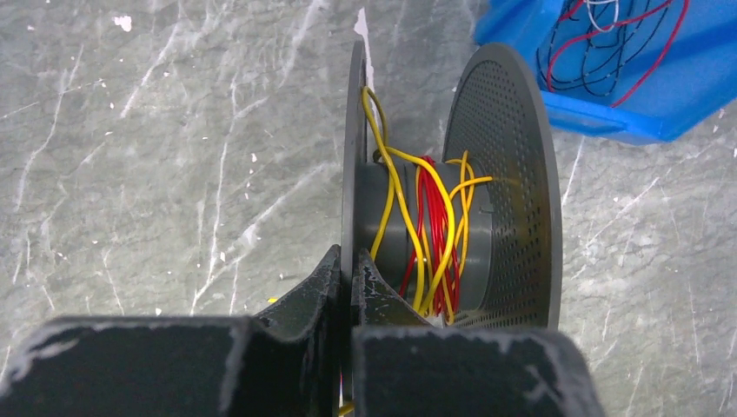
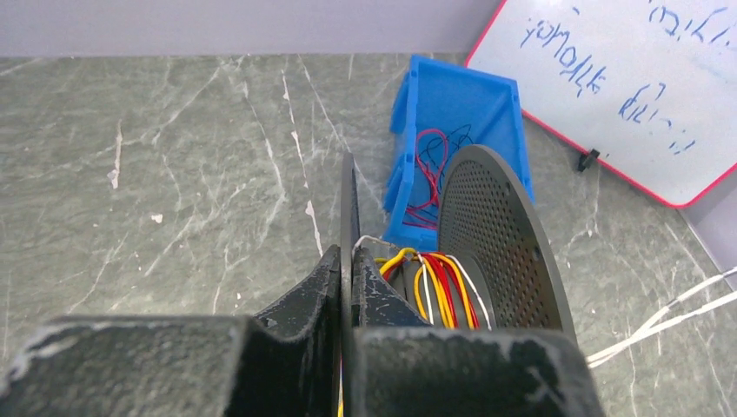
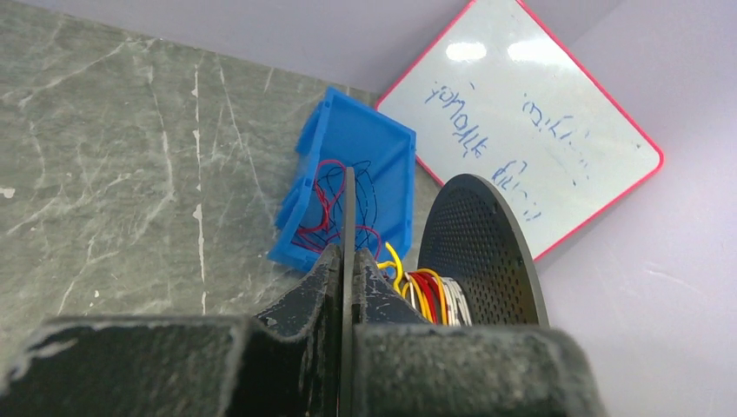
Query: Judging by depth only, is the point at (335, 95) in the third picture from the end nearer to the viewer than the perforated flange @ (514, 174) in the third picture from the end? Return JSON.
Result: {"result": false}
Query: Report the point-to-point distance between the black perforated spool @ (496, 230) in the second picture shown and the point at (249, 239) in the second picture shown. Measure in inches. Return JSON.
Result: {"result_in": 13.9}
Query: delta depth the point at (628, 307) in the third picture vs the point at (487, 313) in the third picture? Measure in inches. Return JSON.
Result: {"result_in": 19.4}
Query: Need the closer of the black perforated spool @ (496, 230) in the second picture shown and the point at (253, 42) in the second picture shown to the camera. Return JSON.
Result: {"result": "black perforated spool @ (496, 230) in the second picture shown"}
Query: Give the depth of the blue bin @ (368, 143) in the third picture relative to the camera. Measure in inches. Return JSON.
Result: {"result_in": 23.2}
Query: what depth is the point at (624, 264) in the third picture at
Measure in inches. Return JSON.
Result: {"result_in": 25.9}
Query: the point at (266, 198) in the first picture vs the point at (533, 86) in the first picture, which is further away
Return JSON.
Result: {"result": "point at (266, 198) in the first picture"}
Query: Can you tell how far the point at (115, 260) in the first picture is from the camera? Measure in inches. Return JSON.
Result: {"result_in": 11.4}
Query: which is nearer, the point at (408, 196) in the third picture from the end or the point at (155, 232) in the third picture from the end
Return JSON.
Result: {"result": "point at (408, 196) in the third picture from the end"}
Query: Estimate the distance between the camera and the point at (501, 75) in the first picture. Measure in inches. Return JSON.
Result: {"result_in": 6.1}
